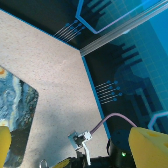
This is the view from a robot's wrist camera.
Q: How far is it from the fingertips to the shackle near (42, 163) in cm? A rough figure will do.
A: 33 cm
